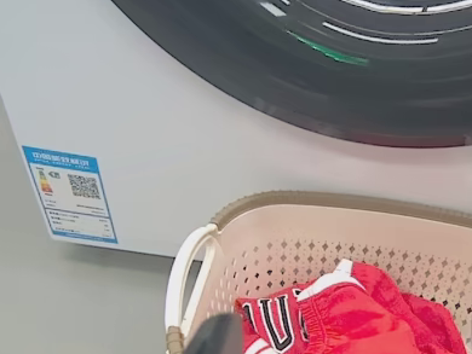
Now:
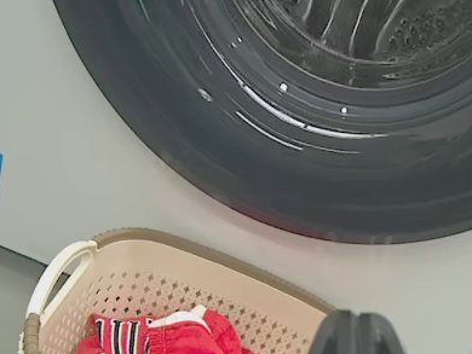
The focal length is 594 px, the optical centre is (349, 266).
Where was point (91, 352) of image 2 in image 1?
[247, 340]
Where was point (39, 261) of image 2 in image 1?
[169, 258]
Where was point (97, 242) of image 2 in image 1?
[216, 223]
